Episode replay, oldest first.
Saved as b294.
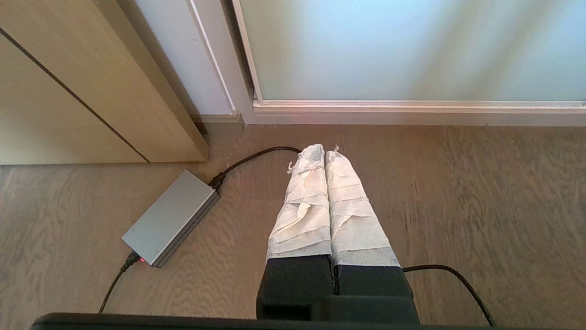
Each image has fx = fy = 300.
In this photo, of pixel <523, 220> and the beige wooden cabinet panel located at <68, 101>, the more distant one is pixel <523, 220>.
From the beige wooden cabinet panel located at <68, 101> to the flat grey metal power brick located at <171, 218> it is 30.3 centimetres.
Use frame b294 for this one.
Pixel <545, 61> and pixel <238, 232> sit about 76.6 centimetres from each other.
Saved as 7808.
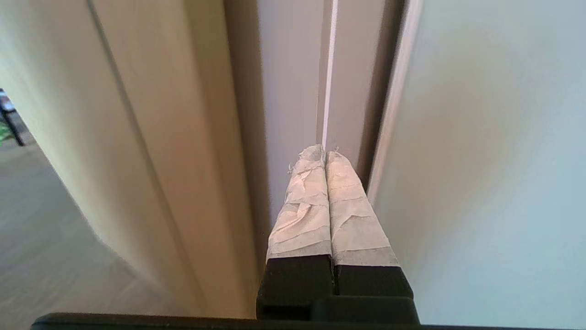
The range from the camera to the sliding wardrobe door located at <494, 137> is 31.1 centimetres.
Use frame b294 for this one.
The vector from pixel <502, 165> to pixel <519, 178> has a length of 4.8 centimetres.
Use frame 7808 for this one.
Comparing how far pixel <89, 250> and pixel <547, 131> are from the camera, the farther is pixel <89, 250>.
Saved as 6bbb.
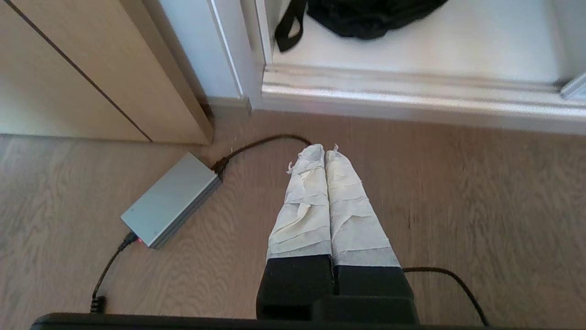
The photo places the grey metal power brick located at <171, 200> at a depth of 66.6 centimetres.
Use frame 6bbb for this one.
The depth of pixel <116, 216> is 71.9 centimetres.
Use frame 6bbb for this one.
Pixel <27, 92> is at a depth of 59.2 centimetres.
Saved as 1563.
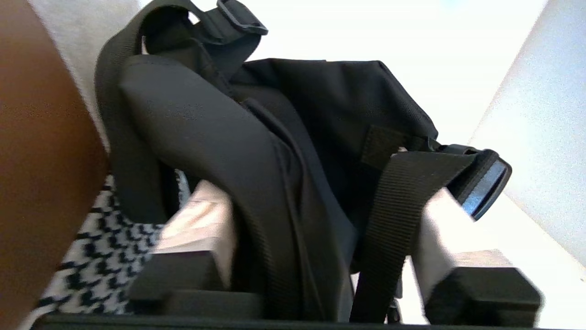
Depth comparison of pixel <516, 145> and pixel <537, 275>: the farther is pixel <516, 145>.
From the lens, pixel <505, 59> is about 54.3 centimetres away.
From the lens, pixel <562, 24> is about 47.5 centimetres away.
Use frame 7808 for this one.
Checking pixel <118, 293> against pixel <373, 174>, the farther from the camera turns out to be pixel <118, 293>.
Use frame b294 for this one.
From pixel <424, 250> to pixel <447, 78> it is 39.6 centimetres.
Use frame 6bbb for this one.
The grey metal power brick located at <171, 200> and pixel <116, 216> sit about 17.1 centimetres from each other.
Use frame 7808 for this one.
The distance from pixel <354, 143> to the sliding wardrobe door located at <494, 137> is 16.0 centimetres.
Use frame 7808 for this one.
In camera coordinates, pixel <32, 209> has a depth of 131.9 centimetres.
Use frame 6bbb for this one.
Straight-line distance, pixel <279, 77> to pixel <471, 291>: 66.5 centimetres.
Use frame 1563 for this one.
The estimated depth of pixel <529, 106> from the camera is 55.0 centimetres.
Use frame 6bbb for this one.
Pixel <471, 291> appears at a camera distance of 63.5 centimetres.
